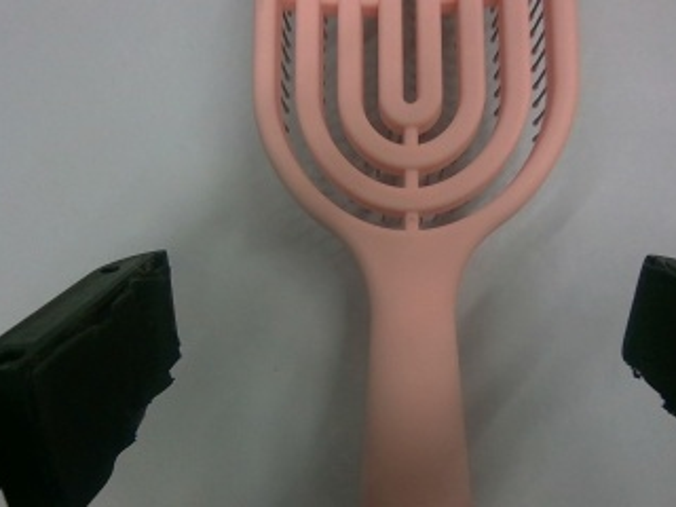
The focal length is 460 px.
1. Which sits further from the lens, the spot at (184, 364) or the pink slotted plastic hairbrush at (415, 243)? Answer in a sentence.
Seen from the camera, of the pink slotted plastic hairbrush at (415, 243) and the spot at (184, 364) the further one is the spot at (184, 364).
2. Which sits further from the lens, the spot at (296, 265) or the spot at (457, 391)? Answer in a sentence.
Seen from the camera, of the spot at (457, 391) and the spot at (296, 265) the further one is the spot at (296, 265).
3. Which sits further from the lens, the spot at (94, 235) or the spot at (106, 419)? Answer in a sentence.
Seen from the camera, of the spot at (106, 419) and the spot at (94, 235) the further one is the spot at (94, 235).
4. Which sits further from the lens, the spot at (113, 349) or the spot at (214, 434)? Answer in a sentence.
Seen from the camera, of the spot at (214, 434) and the spot at (113, 349) the further one is the spot at (214, 434).
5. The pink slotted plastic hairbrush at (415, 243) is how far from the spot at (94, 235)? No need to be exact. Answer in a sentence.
As the crow flies, the spot at (94, 235) to the pink slotted plastic hairbrush at (415, 243) is 10 cm.
